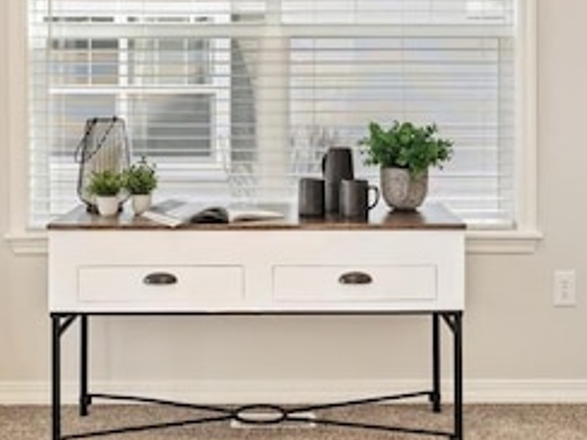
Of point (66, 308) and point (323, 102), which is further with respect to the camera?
point (323, 102)

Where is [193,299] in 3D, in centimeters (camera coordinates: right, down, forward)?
(-30, 24, 313)

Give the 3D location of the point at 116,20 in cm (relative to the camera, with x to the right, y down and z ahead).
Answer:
(-64, -73, 365)

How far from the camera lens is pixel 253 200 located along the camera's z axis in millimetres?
3725

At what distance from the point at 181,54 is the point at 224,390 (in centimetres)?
122

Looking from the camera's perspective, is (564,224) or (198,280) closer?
(198,280)

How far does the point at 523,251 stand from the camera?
12.2 feet

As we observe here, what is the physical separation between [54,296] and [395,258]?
3.39 ft

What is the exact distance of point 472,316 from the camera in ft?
12.3

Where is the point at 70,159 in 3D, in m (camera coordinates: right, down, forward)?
(-0.81, -0.22, 3.72)

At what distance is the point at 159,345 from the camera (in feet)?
12.2

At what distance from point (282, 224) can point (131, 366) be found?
0.98 meters

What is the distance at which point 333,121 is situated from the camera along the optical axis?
3.71m

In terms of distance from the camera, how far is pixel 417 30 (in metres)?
3.67

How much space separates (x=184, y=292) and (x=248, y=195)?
698mm

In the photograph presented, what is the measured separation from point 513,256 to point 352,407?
0.79 m

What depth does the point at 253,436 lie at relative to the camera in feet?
11.1

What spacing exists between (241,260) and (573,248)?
4.31 ft

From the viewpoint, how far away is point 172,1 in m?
3.65

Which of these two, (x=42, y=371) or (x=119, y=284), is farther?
(x=42, y=371)

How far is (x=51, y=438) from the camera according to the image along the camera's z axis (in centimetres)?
327
